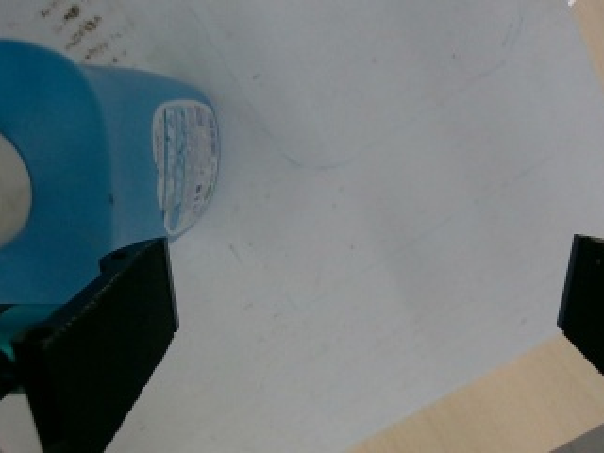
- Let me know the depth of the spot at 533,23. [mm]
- Its depth is about 249mm.
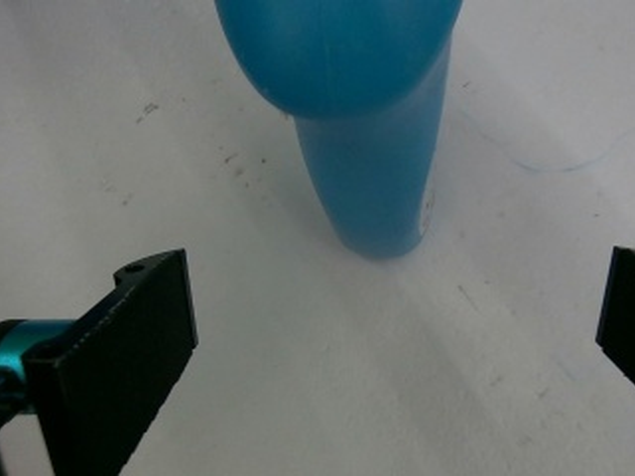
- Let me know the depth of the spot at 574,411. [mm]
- Its depth is about 181mm.
